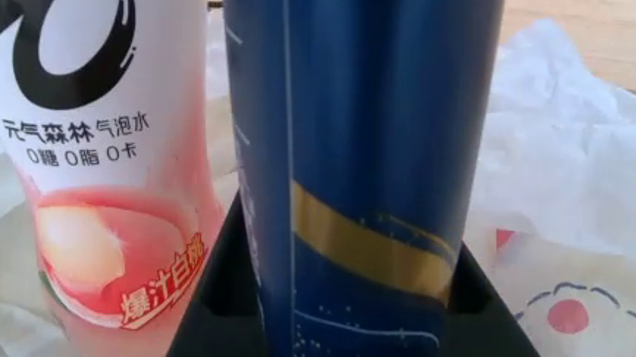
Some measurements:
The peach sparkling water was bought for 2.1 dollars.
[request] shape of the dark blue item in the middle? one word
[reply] Cylindrical
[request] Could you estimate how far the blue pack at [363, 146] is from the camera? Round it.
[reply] Approximately 5 cm
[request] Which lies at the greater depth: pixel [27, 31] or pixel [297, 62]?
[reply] Pixel [27, 31]
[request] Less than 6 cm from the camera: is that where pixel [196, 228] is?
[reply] No
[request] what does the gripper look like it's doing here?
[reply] It seems to be grasping or reaching for the dark blue container.
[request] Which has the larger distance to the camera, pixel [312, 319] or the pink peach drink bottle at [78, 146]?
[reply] The pink peach drink bottle at [78, 146]
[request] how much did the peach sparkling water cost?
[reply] 2.1 dollars
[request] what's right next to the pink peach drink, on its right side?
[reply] A dark blue container with a gold stripe is next to it.
